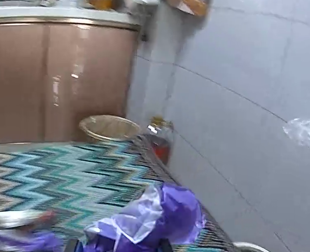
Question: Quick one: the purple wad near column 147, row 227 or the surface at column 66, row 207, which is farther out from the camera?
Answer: surface at column 66, row 207

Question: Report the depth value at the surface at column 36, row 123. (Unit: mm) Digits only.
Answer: 1223

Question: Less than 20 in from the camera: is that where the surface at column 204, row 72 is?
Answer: Nope

